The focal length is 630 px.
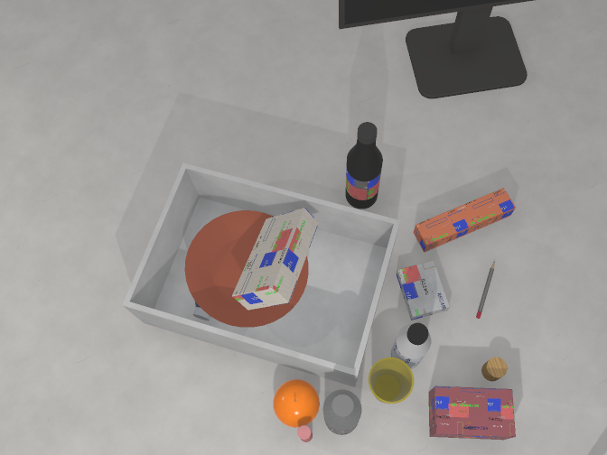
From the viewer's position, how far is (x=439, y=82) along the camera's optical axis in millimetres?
1244

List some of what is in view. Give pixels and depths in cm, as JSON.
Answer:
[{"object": "pencil", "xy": [485, 292], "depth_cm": 108.4}, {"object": "box", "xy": [276, 260], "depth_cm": 97.2}, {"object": "cup", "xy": [390, 380], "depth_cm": 103.8}]

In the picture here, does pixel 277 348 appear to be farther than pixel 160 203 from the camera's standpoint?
No

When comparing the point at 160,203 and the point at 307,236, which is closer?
the point at 307,236

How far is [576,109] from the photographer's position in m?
1.218

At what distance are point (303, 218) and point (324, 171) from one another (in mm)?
204

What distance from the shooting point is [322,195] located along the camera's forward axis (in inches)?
46.23

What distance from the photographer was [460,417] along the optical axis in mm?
944

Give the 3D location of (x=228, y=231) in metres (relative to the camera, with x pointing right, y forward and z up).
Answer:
(-0.131, 1.095, -0.007)

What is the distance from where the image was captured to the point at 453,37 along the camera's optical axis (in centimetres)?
123.4

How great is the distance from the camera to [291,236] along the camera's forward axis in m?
0.992

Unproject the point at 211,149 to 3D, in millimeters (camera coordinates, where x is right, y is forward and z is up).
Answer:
(-177, 1222, 151)

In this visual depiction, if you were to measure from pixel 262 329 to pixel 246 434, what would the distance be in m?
0.172

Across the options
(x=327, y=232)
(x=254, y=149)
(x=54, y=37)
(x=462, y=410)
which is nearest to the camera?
(x=462, y=410)

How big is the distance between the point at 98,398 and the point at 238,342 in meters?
0.275

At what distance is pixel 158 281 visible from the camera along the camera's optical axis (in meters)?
1.089

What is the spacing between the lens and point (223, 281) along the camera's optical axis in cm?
106.7

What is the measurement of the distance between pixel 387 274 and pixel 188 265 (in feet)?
1.137
